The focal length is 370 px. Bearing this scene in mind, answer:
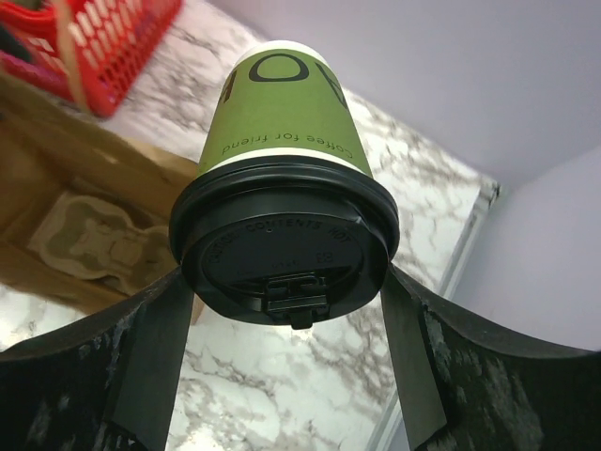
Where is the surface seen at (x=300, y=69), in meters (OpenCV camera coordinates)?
(-0.001, -0.070, 0.163)

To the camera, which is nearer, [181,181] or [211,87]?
[181,181]

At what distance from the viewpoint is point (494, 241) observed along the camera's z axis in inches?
24.75

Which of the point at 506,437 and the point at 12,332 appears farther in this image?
the point at 12,332

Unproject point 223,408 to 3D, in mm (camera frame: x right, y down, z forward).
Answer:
(-109, 248, 503)

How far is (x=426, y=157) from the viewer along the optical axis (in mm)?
665

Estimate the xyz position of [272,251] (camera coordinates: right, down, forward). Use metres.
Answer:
(-0.010, 0.008, 0.120)

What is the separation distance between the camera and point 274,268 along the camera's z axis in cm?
12.7

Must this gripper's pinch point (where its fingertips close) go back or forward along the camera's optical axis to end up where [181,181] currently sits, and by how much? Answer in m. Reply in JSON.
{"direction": "forward", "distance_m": 0.132}

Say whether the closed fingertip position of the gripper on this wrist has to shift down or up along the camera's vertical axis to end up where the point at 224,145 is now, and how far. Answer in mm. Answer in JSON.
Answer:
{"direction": "up", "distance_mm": 49}

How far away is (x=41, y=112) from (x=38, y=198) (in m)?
0.255

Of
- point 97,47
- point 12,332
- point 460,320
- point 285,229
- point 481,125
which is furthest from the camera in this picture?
point 481,125

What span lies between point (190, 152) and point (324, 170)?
52.2 cm

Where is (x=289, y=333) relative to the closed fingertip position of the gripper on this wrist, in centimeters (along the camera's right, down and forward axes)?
(-1.4, 13.6, 39.5)

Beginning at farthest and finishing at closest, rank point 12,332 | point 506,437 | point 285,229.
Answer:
point 12,332 > point 285,229 > point 506,437

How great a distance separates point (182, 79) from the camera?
2.029 ft

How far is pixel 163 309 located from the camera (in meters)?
0.113

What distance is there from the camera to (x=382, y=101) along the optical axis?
0.657m

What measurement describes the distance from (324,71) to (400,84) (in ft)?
1.577

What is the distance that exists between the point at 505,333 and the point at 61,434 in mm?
92

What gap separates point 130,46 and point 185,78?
0.344 ft

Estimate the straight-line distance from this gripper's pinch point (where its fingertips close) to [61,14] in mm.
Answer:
377

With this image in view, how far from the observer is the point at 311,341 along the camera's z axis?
547mm

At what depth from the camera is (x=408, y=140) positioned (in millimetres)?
666

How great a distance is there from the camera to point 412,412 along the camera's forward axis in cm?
10.7

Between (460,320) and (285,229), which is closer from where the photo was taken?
(460,320)

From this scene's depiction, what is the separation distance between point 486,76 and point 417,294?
0.513 m
